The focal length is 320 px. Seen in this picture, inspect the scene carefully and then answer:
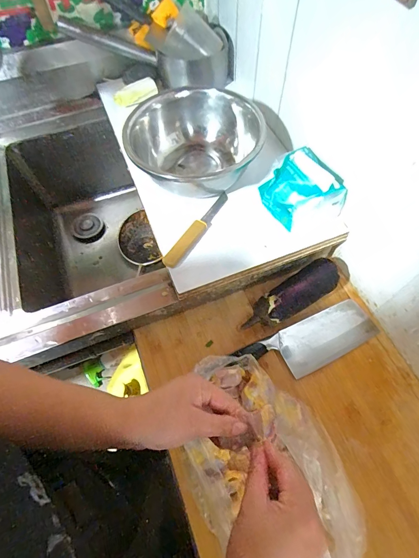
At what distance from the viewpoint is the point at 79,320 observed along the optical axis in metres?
0.50

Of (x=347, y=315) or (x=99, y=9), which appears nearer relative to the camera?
(x=347, y=315)

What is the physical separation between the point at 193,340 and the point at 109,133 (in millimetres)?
570

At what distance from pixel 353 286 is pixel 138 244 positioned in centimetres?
54.2

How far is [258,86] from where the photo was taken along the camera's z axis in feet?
2.15

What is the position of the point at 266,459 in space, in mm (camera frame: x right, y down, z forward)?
(53, 168, 297)

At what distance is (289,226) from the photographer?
51.1 cm

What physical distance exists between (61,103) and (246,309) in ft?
2.21

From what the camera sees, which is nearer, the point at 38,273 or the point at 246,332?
the point at 246,332

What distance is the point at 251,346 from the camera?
50.8 cm

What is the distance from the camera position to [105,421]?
0.942 feet

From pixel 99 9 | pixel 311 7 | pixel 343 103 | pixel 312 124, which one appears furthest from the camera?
pixel 99 9

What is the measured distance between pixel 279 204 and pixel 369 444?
37.9cm

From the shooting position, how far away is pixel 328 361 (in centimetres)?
50.8

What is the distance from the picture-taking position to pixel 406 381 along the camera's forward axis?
493 mm

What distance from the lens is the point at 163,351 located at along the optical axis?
1.715 ft

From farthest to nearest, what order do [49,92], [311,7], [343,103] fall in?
[49,92]
[343,103]
[311,7]

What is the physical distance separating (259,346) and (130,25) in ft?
2.44

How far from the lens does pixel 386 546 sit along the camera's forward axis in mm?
397

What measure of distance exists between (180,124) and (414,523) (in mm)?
706

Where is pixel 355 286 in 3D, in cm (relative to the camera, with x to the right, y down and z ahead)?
(26.0, 1.3, 57.0)

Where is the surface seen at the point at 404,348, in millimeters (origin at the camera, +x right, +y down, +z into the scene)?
(302, 107, 496)
